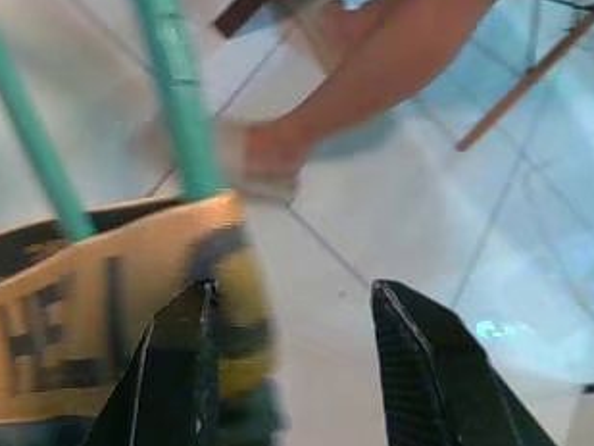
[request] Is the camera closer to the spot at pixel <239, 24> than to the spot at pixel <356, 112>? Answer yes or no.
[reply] No
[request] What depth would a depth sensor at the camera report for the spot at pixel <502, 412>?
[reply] 8.3 centimeters
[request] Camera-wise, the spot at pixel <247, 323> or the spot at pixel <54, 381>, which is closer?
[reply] The spot at pixel <247, 323>
